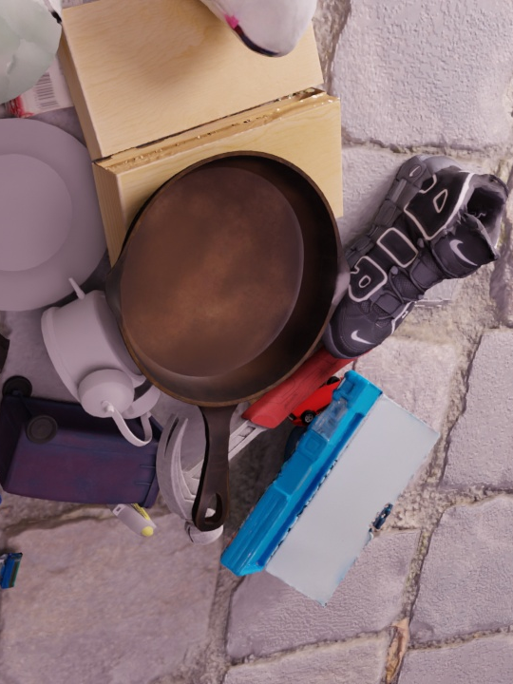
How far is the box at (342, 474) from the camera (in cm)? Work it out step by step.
Edge pixels: (372, 382), (243, 576)
Actual size across the view ≈ 25.5 cm
Apparent size = √((372 - 243)² + (576 - 382)²) = 233 px
Focal length ≈ 870 px
Distance = focal length × actual size / apparent size = 870 × 25.5 / 233 = 95.2 cm
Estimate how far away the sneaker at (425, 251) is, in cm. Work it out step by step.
Edge pixels: (473, 172), (353, 358)
Actual size across the view ≈ 22.6 cm
Apparent size = √((473 - 353)² + (358 - 172)²) = 221 px
Distance = focal length × actual size / apparent size = 870 × 22.6 / 221 = 89.0 cm
